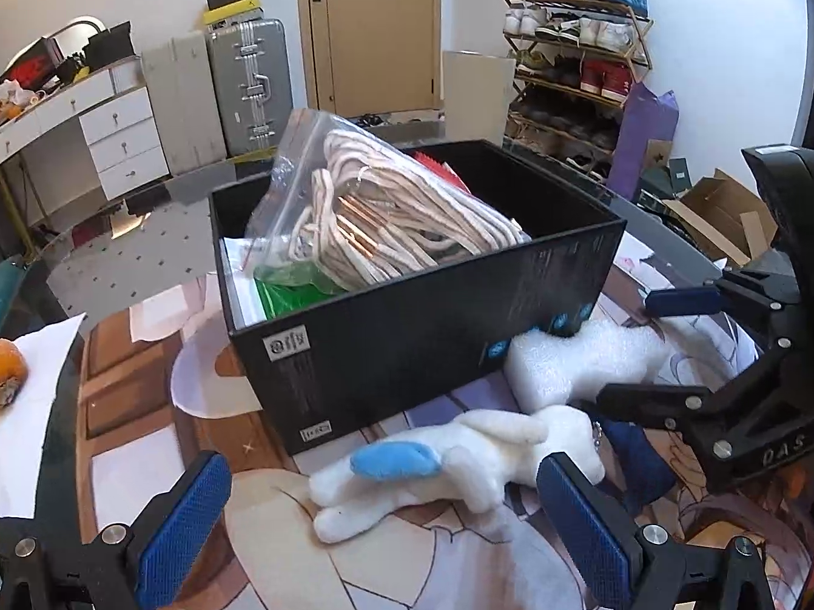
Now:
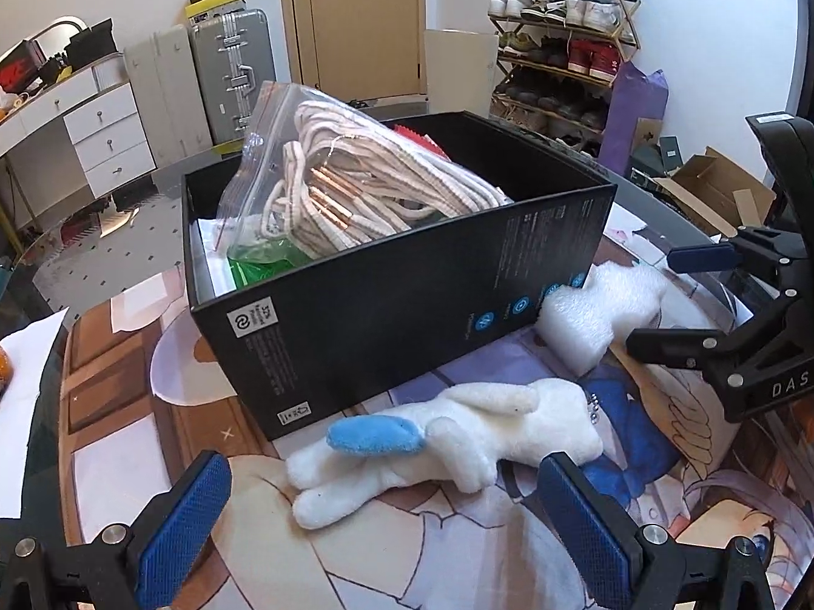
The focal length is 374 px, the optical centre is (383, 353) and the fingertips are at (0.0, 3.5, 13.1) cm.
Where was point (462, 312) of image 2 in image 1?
[477, 341]
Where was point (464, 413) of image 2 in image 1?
[476, 440]
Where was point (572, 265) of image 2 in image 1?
[582, 296]
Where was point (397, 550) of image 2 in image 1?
[409, 562]
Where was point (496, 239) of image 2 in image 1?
[513, 274]
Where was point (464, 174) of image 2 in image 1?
[484, 209]
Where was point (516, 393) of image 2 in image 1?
[527, 425]
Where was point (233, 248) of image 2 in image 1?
[260, 269]
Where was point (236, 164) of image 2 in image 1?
[264, 186]
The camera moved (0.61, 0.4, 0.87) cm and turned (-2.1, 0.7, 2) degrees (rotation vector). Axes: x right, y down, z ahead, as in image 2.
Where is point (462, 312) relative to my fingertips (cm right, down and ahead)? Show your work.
In image 1: (477, 341)
Lens distortion: small
Without the rotation = (477, 341) rotated by (2.1, -0.7, -2) degrees = (472, 324)
Parallax in y = 324 - 312 = 12 px
Pixels from centre = 324 - 353 = -29 px
Depth = (focal length × move down - pixels from centre × move ahead) / parallax = (374 × 0.4 - (-29) × 0.87) / 12 = (149.6 - (-25.23)) / 12 = 174.83 / 12 = 14.6 cm
Right of the camera = (x - centre x) × depth / focal length = (462 - 383) × 14.6 / 374 = 3.1 cm
Down from the camera = (y - centre y) × depth / focal length = (312 - 353) × 14.6 / 374 = -1.6 cm
Offset = (right, down, depth) - fingertips = (3.1, -1.6, 14.6) - (0.0, 3.5, 13.1) = (3.1, -5.1, 1.5) cm
Between the fingers? no
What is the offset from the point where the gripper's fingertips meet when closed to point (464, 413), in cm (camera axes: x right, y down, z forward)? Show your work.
In image 1: (476, 440)
Lens distortion: too large to triangulate
Estimated depth ≈ 12.5 cm
Right of the camera = (x - centre x) × depth / focal length = (464 - 383) × 12.5 / 374 = 2.7 cm
Down from the camera = (y - centre y) × depth / focal length = (413 - 353) × 12.5 / 374 = 2.0 cm
Offset = (right, down, depth) - fingertips = (2.7, 2.0, 12.5) - (0.0, 3.5, 13.1) = (2.7, -1.5, -0.6) cm
Between the fingers? maybe
